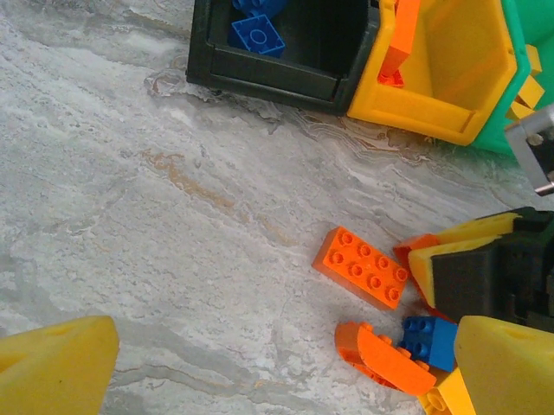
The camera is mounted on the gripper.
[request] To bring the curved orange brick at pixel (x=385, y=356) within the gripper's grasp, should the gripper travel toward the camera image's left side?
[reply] no
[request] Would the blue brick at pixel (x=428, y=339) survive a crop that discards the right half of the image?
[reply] no
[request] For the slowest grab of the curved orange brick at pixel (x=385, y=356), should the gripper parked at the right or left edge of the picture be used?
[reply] left
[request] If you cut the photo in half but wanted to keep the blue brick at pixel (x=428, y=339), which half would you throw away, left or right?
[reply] left
